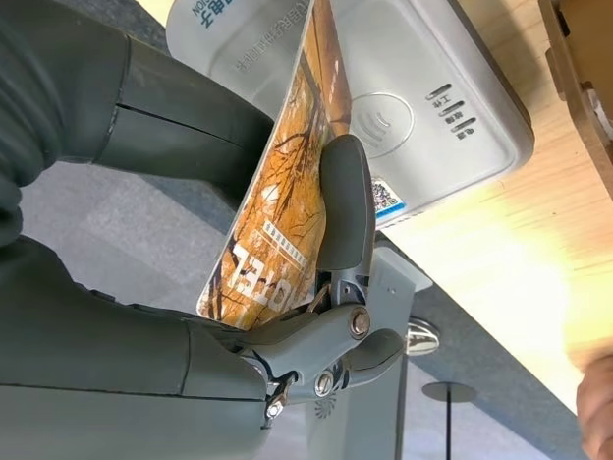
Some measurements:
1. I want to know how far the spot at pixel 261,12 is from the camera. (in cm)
14.4
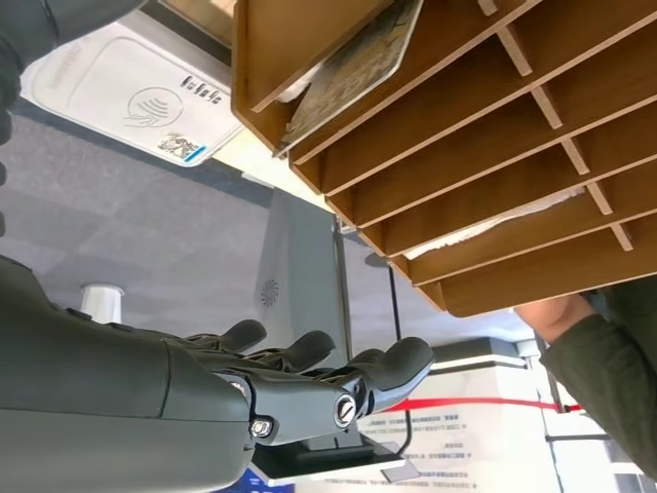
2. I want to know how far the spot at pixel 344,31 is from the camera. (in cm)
17.2
